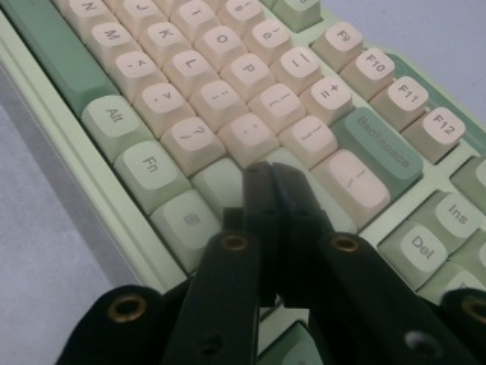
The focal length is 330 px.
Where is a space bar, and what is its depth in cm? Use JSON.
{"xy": [81, 79], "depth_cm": 12.0}
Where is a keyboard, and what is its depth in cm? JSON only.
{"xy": [176, 90], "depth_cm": 13.0}
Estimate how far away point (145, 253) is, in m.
0.103
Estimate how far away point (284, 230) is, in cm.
7.8
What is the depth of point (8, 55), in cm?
13.0
